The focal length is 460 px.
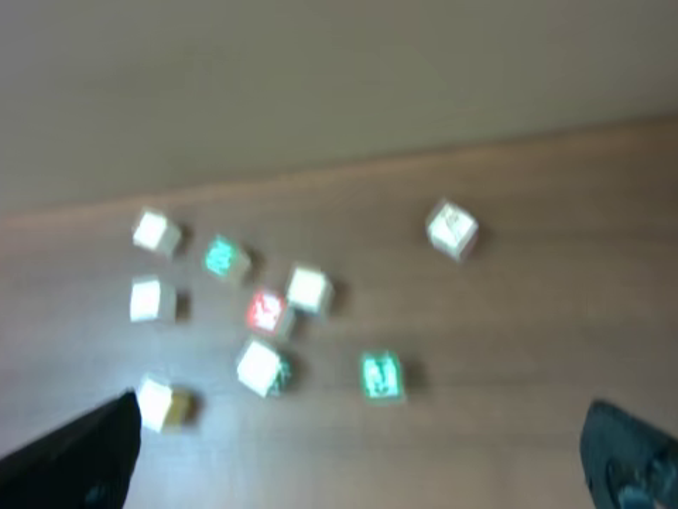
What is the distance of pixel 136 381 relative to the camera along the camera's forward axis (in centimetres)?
45.0

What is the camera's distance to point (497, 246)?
40.9cm

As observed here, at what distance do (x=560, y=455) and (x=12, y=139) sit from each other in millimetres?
560

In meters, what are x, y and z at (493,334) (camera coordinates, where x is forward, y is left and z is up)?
(0.381, -0.131, -0.067)

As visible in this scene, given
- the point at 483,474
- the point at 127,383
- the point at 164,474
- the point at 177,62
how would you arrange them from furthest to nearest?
the point at 127,383 > the point at 164,474 > the point at 177,62 > the point at 483,474

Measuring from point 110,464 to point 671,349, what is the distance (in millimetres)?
398

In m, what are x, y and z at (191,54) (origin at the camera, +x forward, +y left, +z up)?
(0.361, 0.114, 0.156)

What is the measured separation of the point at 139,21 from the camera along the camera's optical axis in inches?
13.08

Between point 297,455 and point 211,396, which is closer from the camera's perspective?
point 297,455

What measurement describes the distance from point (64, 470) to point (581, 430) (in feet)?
1.192

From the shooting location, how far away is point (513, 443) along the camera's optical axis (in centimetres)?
34.7

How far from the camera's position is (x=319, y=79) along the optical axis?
38.6 cm

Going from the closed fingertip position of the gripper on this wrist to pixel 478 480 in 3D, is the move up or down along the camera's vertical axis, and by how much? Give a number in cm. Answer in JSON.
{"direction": "down", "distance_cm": 13.7}

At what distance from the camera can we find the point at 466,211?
430 millimetres

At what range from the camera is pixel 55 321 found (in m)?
0.501

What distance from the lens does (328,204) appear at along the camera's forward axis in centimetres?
47.1

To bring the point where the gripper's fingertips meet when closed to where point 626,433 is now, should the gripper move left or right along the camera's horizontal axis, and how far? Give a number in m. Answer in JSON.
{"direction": "right", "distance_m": 0.046}

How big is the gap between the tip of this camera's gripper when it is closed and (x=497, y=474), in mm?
304

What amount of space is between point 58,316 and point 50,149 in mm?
175

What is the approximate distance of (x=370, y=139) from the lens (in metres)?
0.459

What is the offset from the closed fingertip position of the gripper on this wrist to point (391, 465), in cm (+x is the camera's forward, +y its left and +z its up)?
(26.8, -3.8, -13.4)

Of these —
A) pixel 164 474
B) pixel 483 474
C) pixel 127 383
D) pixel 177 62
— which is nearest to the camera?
pixel 483 474

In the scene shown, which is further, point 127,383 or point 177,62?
point 127,383

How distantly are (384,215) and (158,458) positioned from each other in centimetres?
30.3

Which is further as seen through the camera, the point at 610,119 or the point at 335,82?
the point at 610,119

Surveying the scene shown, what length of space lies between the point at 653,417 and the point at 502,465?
11.8 centimetres

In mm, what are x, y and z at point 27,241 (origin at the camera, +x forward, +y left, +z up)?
(557, 368, 16)
